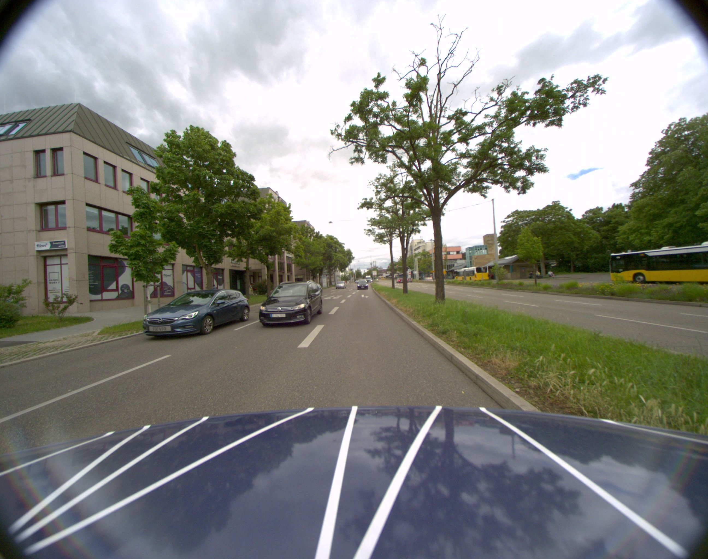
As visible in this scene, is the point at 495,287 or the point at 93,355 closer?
the point at 93,355

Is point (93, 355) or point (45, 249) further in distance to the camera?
point (45, 249)

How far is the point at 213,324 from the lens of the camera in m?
8.46

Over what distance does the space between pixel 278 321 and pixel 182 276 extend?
20009mm

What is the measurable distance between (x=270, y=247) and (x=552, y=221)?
142 ft

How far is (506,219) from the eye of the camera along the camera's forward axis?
1770 inches

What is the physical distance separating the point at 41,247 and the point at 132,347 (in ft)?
51.3

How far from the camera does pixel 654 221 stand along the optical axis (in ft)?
80.0

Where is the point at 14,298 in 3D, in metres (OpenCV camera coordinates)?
(-17.26, 0.82, 12.59)

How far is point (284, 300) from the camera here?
957 centimetres

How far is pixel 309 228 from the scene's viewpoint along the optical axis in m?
49.2

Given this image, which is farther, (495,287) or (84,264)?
(495,287)

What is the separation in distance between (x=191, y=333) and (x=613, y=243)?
240 feet

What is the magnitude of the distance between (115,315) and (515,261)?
187ft

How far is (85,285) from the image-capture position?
606 inches

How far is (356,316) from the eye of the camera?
38.4 feet

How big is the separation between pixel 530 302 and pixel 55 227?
3258 centimetres

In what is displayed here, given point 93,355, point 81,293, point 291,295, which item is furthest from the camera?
point 81,293

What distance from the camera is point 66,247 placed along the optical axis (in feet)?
49.3

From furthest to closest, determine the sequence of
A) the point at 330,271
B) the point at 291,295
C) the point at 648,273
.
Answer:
the point at 330,271 → the point at 648,273 → the point at 291,295

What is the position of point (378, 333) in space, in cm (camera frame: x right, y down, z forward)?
(71, 159, 779)

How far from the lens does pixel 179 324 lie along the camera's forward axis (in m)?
7.35

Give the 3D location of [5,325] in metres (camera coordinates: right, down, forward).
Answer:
(-14.90, 1.84, 10.60)
